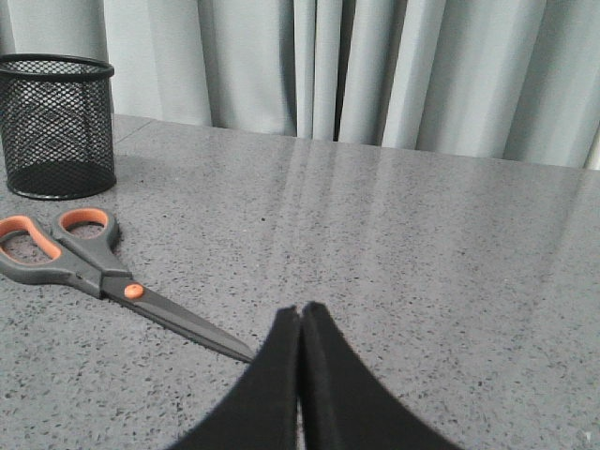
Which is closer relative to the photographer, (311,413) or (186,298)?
(311,413)

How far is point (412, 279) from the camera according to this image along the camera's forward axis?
306mm

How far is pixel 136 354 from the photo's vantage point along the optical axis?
0.725ft

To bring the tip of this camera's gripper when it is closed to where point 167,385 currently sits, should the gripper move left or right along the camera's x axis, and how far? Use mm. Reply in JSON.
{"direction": "left", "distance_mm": 61}

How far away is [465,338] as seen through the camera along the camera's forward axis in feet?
0.834

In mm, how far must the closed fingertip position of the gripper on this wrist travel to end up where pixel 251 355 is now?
113

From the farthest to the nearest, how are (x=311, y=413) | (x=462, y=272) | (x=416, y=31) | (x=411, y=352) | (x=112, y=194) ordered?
(x=416, y=31) > (x=112, y=194) > (x=462, y=272) > (x=411, y=352) > (x=311, y=413)

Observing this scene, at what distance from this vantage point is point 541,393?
0.222 m

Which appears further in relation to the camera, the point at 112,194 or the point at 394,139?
the point at 394,139

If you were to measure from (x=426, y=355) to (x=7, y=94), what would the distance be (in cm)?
32.8

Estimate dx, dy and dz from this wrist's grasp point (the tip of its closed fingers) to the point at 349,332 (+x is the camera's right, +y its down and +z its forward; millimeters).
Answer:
(24, 32, 133)

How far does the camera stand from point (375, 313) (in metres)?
0.268

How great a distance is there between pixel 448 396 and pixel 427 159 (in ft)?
1.275

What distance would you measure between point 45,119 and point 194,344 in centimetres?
22.1

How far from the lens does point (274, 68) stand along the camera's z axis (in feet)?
1.977

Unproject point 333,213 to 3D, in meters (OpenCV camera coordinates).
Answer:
(0.025, -0.002, 0.390)

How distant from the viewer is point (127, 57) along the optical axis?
1.919ft

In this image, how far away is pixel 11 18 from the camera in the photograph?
57.6 centimetres

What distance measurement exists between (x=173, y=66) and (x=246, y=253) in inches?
14.27

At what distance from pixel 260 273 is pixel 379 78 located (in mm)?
389

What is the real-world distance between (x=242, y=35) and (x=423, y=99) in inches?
9.74

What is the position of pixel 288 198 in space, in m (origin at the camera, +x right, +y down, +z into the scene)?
(-0.014, -0.015, 0.411)

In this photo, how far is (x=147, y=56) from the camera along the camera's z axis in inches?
22.72

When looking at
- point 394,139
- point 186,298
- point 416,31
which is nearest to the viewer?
point 186,298

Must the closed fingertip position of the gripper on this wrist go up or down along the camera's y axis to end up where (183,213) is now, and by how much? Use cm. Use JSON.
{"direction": "up", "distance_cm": 3.3}

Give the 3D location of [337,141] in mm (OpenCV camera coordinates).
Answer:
(48, -102, 631)

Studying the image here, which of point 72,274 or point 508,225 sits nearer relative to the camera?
point 72,274
